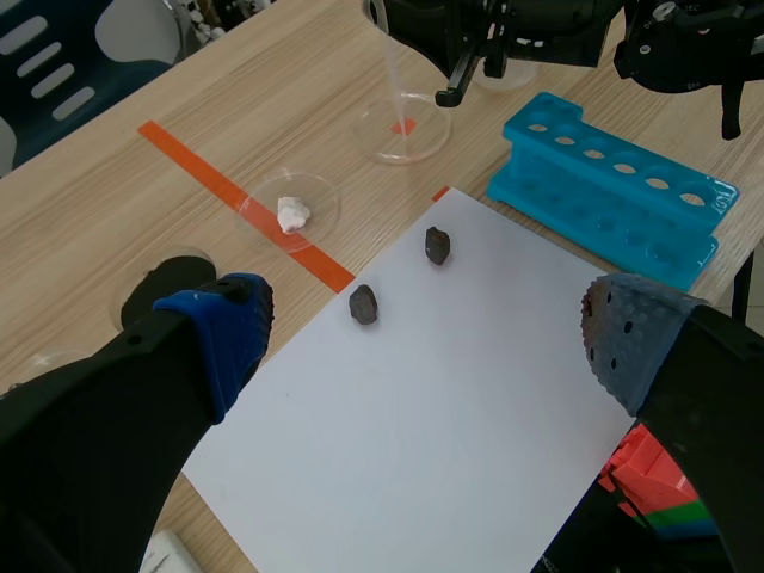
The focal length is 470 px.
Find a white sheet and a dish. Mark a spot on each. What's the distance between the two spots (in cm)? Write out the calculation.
White sheet: pixel (454, 418), depth ≈ 30.1 cm
Dish: pixel (371, 141), depth ≈ 44.4 cm
Difference across the image ≈ 23.2 cm
Depth difference = 44.4 - 30.1 = 14.3 cm
Straight-line distance = √(difference across the image² + depth difference²) = √(23.2² + 14.3²) = 27.3 cm
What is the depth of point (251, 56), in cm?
54.7
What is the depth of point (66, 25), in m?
0.953
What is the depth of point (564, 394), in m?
0.300
